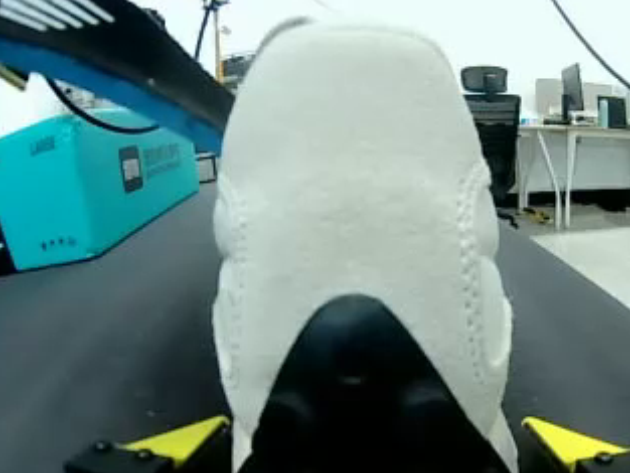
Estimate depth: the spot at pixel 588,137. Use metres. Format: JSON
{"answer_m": 2.96}
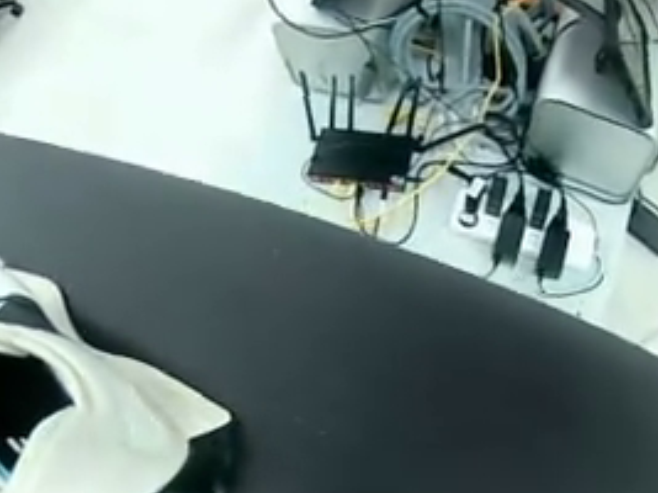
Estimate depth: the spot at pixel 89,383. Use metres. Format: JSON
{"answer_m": 0.19}
